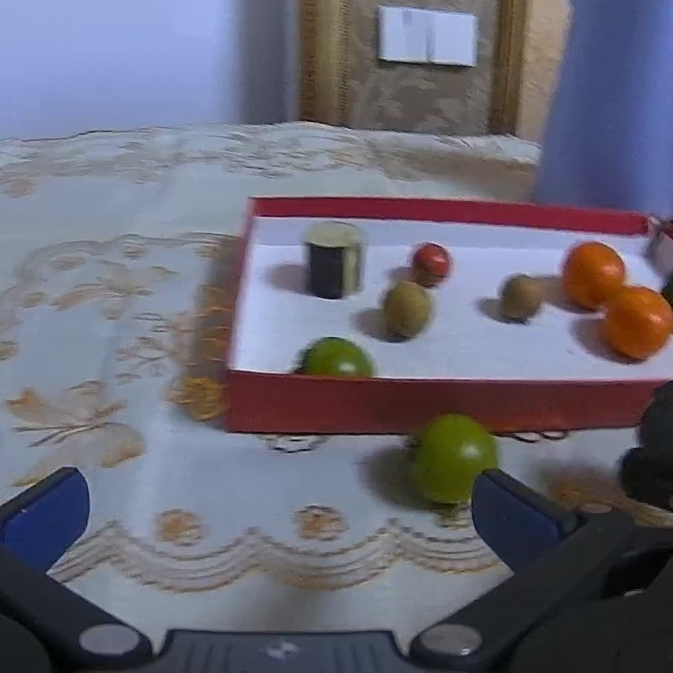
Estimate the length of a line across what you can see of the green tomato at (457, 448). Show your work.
Physical size ≈ 3.4 cm
Opposite edges: (420, 493), (479, 424)
Apparent size = √((479 − 420)² + (493 − 424)²) = 91 px
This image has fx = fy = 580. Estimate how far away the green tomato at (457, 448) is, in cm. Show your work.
Distance = focal length × physical size ÷ apparent size = 580 × 3.4 ÷ 91 = 21.7 cm
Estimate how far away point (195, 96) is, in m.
0.92
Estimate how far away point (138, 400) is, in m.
0.27
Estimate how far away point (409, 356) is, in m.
0.29
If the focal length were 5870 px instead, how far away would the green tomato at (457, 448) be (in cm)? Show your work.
Distance = focal length × physical size ÷ apparent size = 5870 × 3.4 ÷ 91 = 219.3 cm
